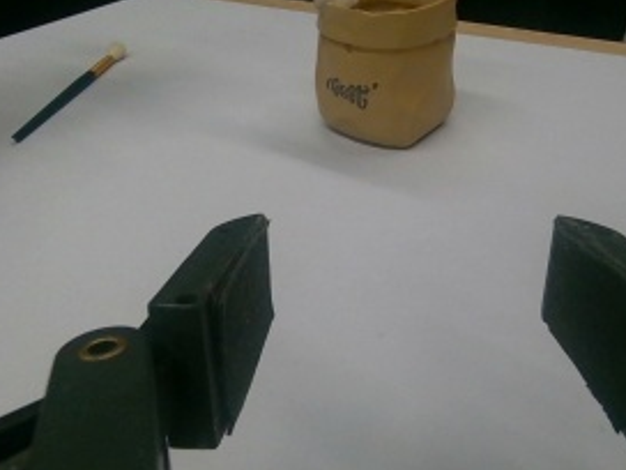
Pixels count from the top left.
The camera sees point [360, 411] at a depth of 16.2 cm.
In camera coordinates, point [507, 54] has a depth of 38.9 cm.
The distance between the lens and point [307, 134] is 31.6 cm.
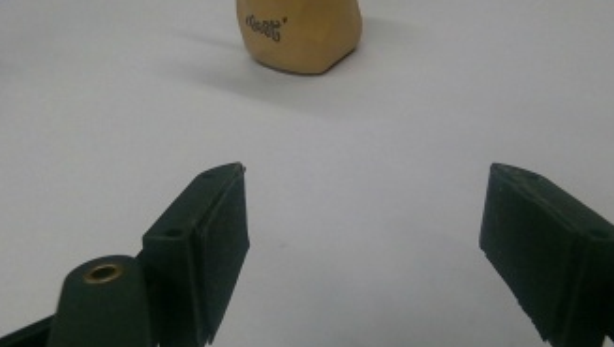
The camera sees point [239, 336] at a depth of 14.5 cm.
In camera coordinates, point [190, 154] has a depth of 22.7 cm.
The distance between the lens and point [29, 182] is 23.2 cm.
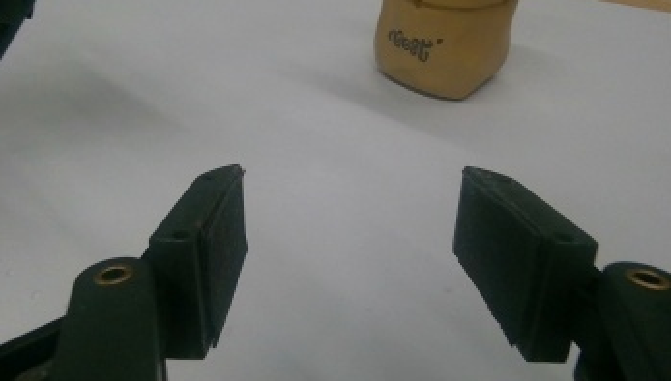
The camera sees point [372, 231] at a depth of 19.5 cm.
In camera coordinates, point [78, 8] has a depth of 40.9 cm.
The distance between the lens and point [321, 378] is 14.9 cm.
